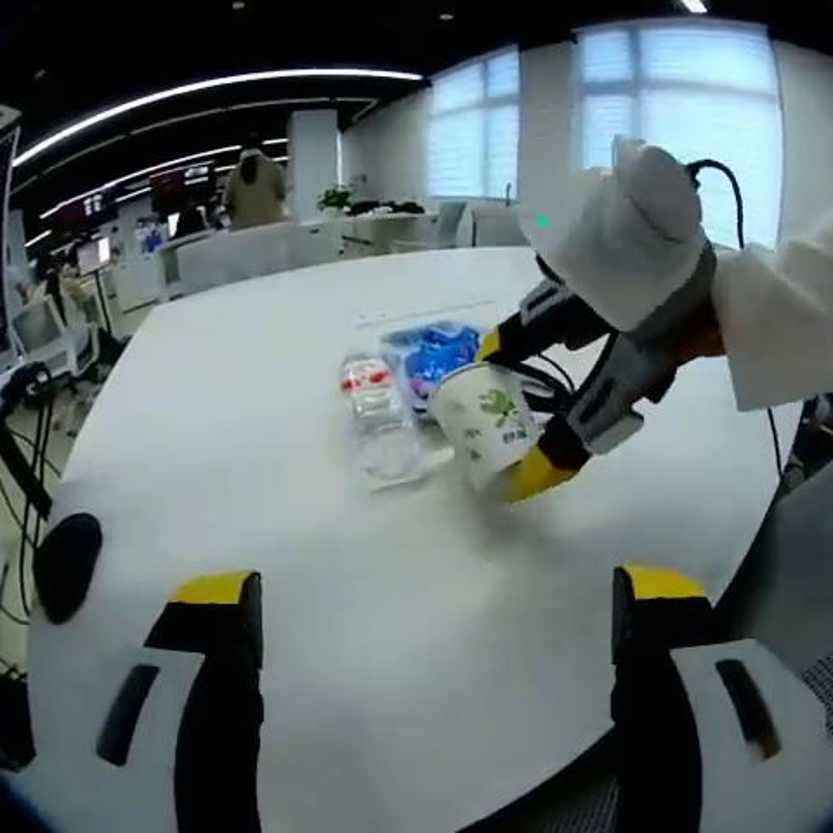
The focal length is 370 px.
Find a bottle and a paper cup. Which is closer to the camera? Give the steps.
Bottle: pixel (389, 452), depth ≈ 31.3 cm
Paper cup: pixel (479, 406), depth ≈ 23.9 cm
Depths: 23.9 < 31.3
Answer: paper cup
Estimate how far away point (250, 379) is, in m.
0.424
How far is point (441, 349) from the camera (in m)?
0.423
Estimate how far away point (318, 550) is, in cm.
22.6
